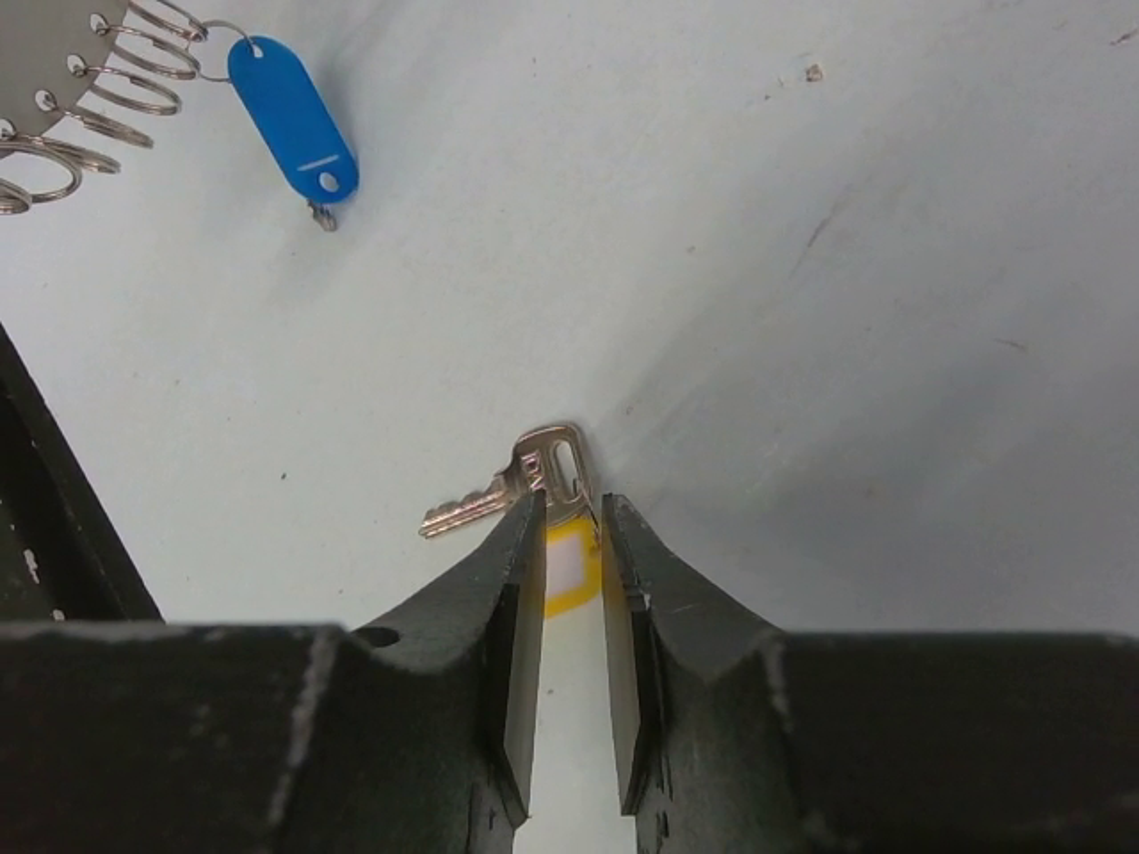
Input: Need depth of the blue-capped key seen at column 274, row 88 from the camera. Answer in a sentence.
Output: I'd say 19.7 centimetres.
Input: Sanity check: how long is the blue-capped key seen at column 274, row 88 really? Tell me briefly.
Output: About 5.0 centimetres.
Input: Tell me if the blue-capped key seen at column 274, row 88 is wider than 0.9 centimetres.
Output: yep
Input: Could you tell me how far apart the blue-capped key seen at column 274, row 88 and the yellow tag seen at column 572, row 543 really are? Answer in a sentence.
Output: It's about 15.4 centimetres.
